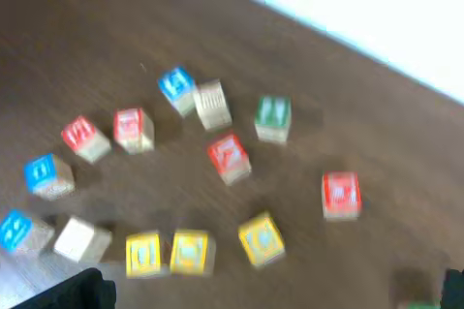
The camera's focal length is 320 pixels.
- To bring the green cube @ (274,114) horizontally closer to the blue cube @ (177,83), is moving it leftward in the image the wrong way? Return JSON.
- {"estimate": "no"}
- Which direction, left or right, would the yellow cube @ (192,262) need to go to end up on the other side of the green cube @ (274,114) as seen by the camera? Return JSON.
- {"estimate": "right"}
